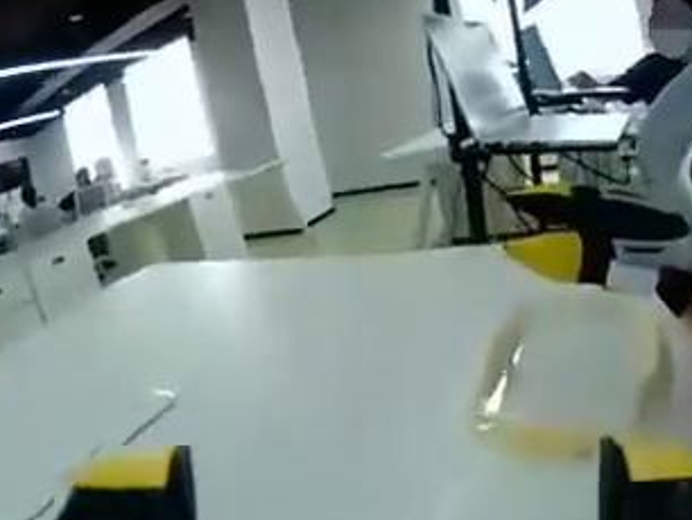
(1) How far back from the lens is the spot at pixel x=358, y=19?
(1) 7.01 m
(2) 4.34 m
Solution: 2
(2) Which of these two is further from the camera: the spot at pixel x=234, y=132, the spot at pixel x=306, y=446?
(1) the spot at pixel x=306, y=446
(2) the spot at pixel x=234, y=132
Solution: 2
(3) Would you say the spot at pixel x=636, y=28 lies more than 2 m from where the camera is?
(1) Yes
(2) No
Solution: 1
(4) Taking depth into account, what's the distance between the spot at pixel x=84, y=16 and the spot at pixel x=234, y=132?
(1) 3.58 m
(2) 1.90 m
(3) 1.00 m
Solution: 2
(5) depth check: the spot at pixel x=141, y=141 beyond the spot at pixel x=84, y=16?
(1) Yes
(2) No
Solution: 1
